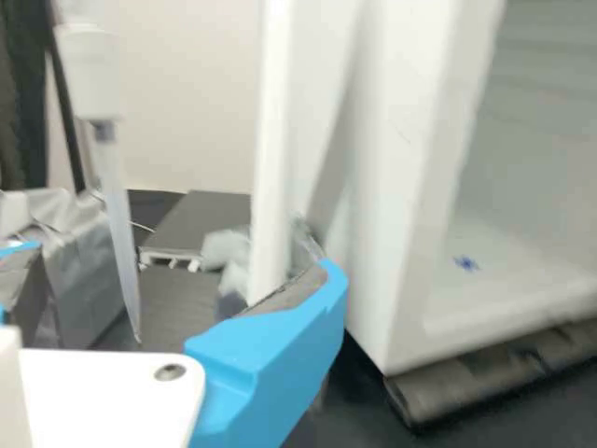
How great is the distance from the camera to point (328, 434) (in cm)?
36.6

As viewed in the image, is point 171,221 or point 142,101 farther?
point 142,101

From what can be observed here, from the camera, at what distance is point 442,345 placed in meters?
0.352

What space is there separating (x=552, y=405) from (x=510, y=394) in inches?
1.66

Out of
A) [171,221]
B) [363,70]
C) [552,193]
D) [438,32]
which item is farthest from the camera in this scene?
[171,221]

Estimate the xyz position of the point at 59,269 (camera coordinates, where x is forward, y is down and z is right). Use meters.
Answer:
(0.338, 0.038, -0.200)

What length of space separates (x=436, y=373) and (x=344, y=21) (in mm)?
319

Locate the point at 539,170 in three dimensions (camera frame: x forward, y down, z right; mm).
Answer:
(499, -65, 288)

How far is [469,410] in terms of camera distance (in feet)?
1.234

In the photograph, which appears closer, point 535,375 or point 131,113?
point 535,375

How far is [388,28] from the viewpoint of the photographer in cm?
27.6

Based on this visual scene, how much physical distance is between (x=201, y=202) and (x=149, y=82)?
389 millimetres

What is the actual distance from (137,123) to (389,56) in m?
0.872

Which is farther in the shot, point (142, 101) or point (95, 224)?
point (142, 101)

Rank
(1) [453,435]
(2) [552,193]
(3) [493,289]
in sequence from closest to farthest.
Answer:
(1) [453,435] < (3) [493,289] < (2) [552,193]

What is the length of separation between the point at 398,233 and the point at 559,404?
0.265 meters

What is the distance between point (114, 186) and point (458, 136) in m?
0.237

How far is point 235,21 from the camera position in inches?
34.97

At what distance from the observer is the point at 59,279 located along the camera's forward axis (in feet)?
1.114

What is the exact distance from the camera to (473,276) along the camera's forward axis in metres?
0.447

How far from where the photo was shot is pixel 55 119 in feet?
3.239

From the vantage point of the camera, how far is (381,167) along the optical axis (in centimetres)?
30.2

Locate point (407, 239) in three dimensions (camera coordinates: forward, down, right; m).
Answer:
(0.281, 0.011, 0.072)
